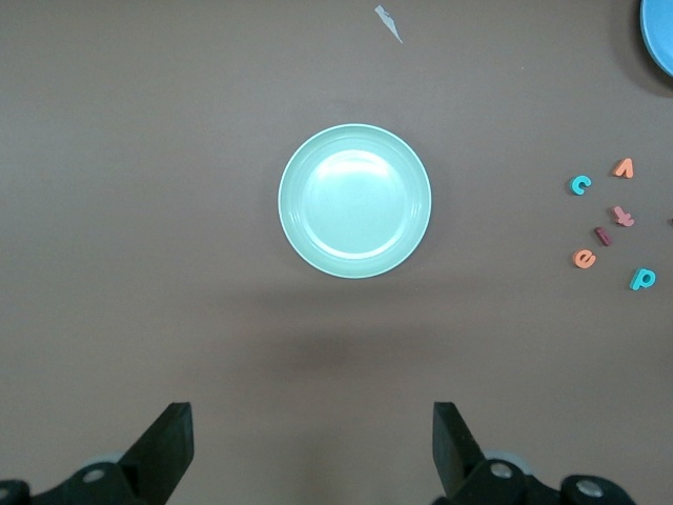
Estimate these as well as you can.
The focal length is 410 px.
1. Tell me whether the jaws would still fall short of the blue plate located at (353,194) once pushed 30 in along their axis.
no
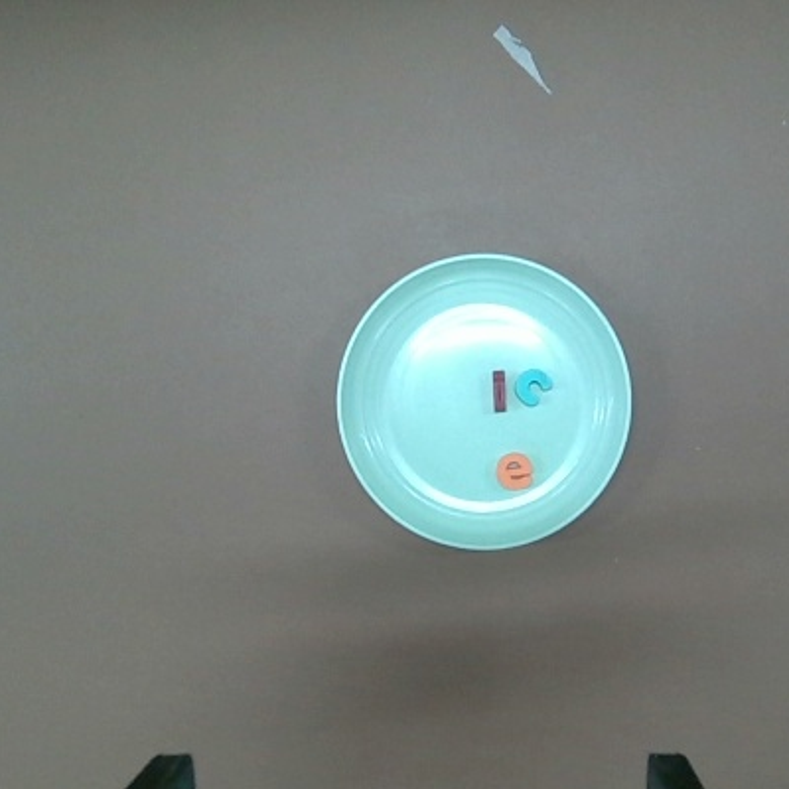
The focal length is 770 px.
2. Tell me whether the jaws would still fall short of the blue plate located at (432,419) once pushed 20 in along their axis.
no
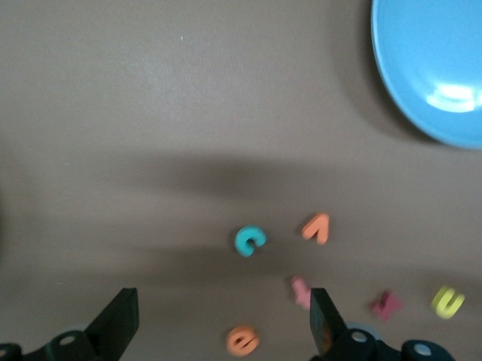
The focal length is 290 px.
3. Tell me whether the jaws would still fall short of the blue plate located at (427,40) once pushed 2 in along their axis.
yes
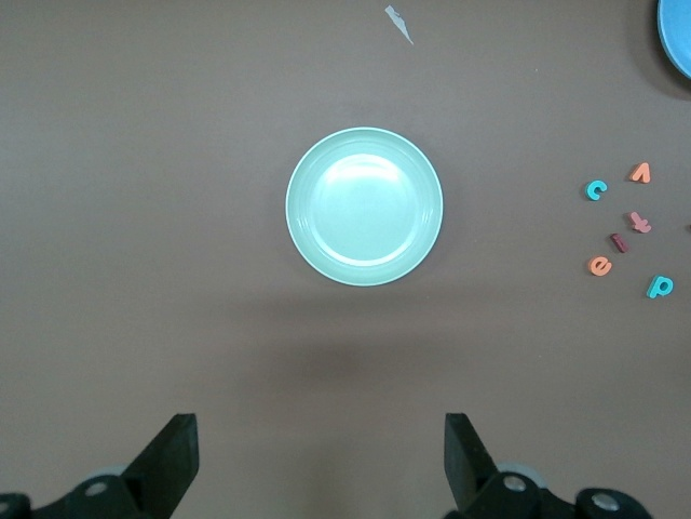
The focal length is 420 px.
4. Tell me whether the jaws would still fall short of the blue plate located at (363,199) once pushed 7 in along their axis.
yes
